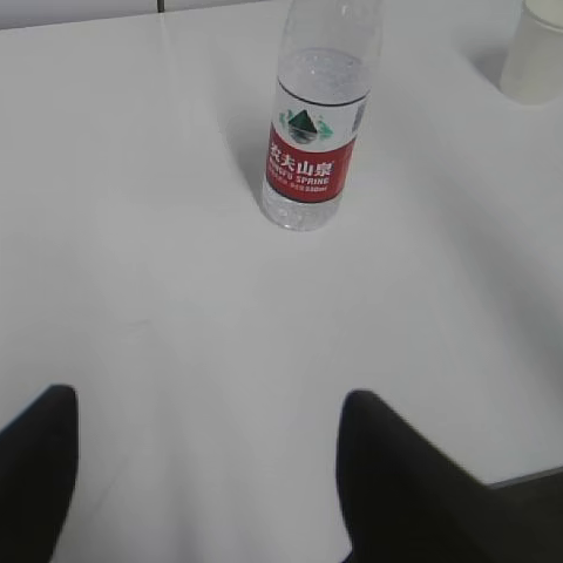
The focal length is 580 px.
> What distance is the bottle @ (329, 55) from the robot's fingertips? I need it in cm.
I'd put it at 27.2 cm.
